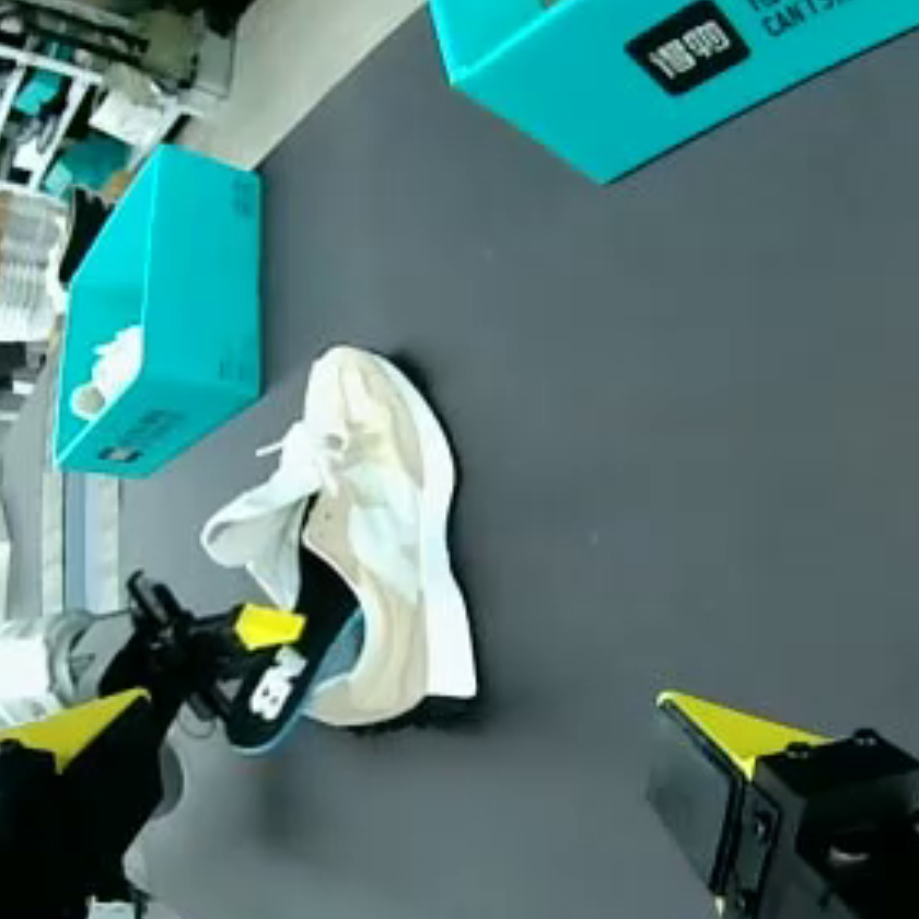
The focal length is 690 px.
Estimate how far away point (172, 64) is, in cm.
285.8
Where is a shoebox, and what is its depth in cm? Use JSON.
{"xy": [169, 267], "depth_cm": 67.3}
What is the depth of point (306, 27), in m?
2.544
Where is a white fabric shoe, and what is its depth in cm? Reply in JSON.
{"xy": [356, 490], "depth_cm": 44.9}
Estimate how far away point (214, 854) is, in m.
0.715
